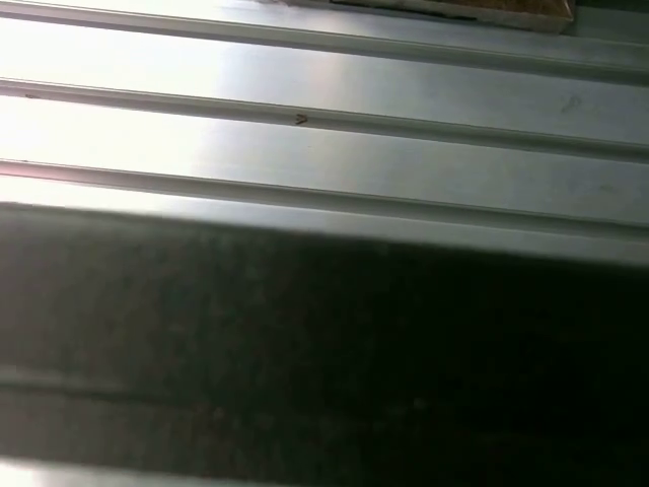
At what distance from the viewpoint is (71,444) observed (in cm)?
16.0

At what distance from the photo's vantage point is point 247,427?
13.6 cm

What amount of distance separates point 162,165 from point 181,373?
0.098m

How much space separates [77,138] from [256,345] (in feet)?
0.434

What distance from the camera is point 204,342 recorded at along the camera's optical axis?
0.154 meters

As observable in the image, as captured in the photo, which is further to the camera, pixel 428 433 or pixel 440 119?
pixel 440 119

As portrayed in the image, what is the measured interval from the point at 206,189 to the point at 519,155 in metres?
0.151

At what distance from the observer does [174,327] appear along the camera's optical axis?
0.508ft

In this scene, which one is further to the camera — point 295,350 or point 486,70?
point 486,70

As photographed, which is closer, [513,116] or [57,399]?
[57,399]

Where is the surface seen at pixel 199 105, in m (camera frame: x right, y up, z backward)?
(-0.060, 0.070, -0.196)

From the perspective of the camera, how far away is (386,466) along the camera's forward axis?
161mm

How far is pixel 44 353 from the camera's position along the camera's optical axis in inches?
6.41

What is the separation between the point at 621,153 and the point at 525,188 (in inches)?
2.12

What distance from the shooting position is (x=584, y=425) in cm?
13.0

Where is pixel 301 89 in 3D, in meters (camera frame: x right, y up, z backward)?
(-0.010, 0.077, -0.196)

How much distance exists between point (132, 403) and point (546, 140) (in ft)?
0.716

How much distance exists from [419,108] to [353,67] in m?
0.038

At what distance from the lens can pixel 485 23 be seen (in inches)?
7.87

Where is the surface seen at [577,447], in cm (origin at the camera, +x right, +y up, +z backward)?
(8.1, -6.4, -12.7)

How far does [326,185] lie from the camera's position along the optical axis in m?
0.192
